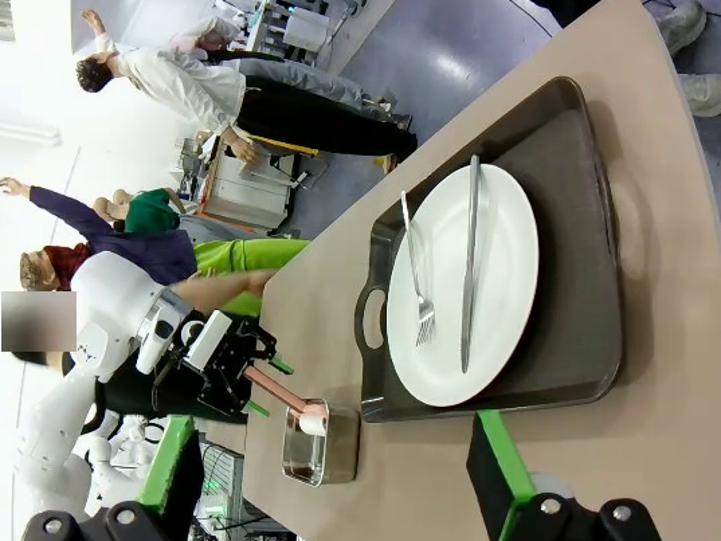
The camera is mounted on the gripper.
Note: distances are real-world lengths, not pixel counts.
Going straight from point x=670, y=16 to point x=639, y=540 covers one thousand five hundred thirty-one millimetres.
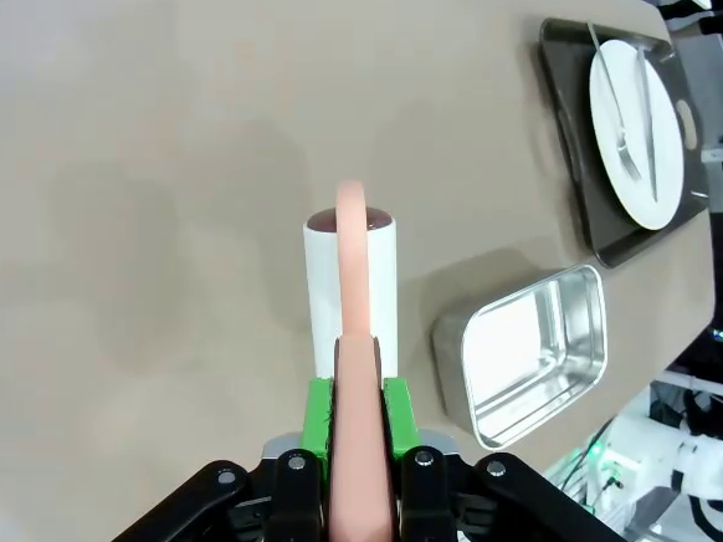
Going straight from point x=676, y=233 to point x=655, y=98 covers two hundred eleven millimetres.
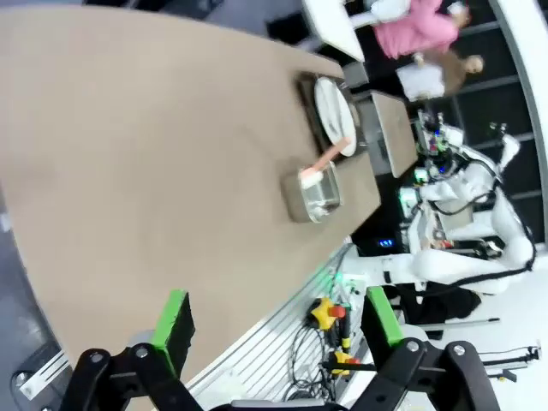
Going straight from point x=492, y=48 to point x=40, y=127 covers four thousand four hundred sixty millimetres.
